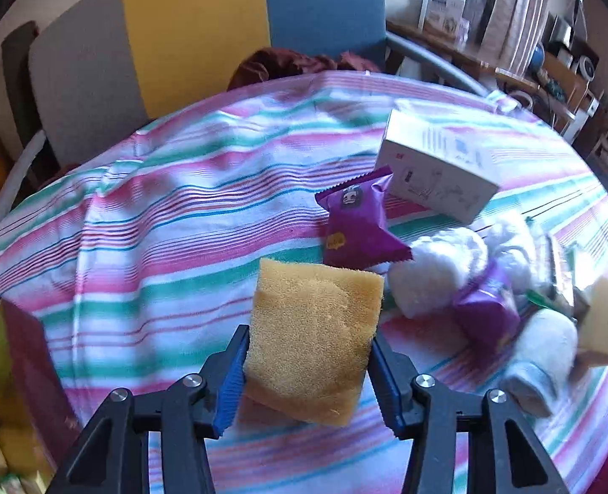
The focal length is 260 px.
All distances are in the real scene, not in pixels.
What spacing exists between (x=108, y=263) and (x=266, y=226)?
5.12 inches

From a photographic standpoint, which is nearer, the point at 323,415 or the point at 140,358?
the point at 323,415

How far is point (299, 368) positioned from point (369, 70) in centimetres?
45.8

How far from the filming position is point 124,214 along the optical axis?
186mm

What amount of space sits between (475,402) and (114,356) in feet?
0.643

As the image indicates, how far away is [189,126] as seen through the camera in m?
0.227

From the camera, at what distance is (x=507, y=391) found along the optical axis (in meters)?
0.105

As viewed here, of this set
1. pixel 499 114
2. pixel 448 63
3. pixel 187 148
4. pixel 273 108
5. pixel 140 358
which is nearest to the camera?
pixel 140 358

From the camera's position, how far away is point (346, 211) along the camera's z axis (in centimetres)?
14.9

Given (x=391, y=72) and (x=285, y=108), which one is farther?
(x=391, y=72)

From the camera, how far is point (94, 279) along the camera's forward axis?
0.489 ft

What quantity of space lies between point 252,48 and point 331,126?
0.538 metres

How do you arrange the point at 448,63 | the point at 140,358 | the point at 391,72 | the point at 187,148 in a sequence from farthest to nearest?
the point at 391,72 → the point at 448,63 → the point at 187,148 → the point at 140,358

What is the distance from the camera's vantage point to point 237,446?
102 mm

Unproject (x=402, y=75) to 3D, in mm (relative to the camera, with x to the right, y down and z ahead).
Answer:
(449, -805, 953)

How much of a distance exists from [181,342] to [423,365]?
0.142m

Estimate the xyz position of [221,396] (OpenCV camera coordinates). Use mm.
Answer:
(-27, 48, 71)

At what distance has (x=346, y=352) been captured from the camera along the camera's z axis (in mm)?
100

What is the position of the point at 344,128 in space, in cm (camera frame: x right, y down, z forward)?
(4.1, -12.0, 24.1)

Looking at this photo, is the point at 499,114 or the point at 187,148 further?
the point at 499,114

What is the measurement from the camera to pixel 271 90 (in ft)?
0.932

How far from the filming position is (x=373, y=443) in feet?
0.347

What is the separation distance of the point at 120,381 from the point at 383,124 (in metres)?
0.320
